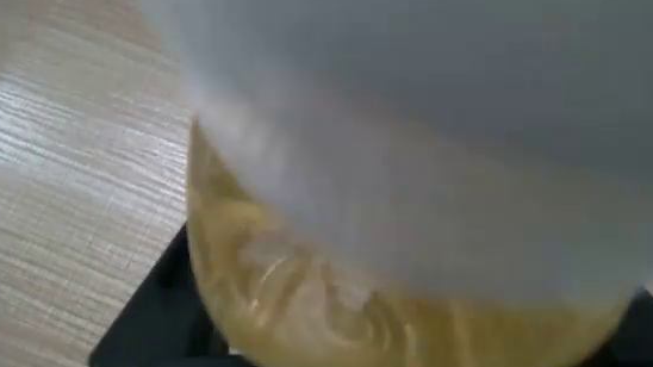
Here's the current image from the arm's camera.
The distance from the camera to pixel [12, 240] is 185 millimeters.
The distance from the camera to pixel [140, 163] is 199 millimeters.
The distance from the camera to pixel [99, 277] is 179 millimeters.
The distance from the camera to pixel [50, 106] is 212 millimeters.
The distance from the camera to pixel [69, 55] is 225 millimeters.
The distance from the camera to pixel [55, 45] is 227 millimeters.
